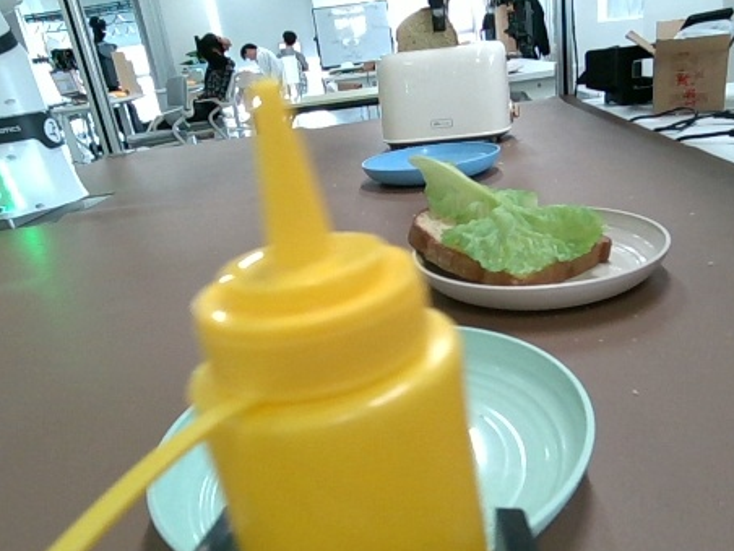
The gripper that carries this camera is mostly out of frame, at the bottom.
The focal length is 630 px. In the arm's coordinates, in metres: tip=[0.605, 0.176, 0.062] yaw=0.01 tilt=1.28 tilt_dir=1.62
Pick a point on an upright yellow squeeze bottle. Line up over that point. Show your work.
Upright yellow squeeze bottle: pixel (341, 403)
Going straight down, the gripper lands: below the image
Offset right in the image: about 0.009 m
Offset up in the image: about -0.054 m (measured in the arm's xy plane; from this camera angle, the point appears above the landing spot)
Image right, in the arm's axes = (cos(yaw), sin(yaw)) = (cos(0.01), sin(0.01)) = (1.000, 0.010)
Image up, in the arm's axes = (-sin(yaw), cos(yaw)) = (-0.010, 1.000)
Move = offset right * image right + offset up * image up = 0.009 * (1.000, 0.010) + (-0.054) * (-0.010, 1.000) = (0.010, -0.054) m
Goal = tip + move = (0.605, 0.176) + (0.010, -0.054) = (0.615, 0.122) m
Distance to move = sqrt(0.010^2 + (-0.054)^2) = 0.055 m
Lined up already (within 0.02 m)? 0.055 >= 0.02, so no
